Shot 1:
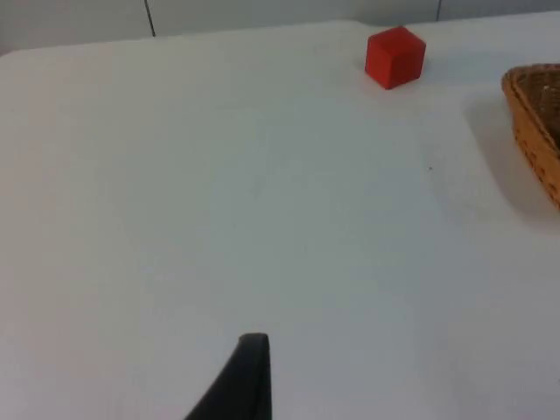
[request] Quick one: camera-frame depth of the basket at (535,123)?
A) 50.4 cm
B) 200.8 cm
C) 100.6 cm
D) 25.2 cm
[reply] A) 50.4 cm
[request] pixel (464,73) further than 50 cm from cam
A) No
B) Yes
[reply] B) Yes
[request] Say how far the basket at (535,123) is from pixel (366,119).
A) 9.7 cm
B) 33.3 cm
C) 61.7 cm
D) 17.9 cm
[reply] D) 17.9 cm
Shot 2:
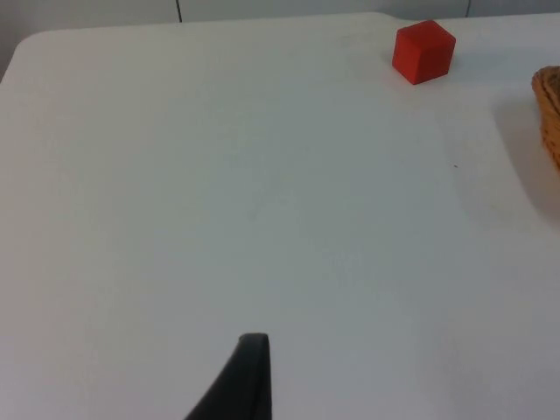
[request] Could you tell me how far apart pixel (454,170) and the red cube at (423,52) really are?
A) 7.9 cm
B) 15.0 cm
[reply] B) 15.0 cm
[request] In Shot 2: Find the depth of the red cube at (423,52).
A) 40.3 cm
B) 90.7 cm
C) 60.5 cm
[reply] C) 60.5 cm
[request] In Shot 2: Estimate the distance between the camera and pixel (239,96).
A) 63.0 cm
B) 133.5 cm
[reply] A) 63.0 cm
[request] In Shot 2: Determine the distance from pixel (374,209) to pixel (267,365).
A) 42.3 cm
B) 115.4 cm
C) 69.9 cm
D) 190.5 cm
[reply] A) 42.3 cm
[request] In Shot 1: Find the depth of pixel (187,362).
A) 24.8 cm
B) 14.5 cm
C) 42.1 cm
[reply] C) 42.1 cm
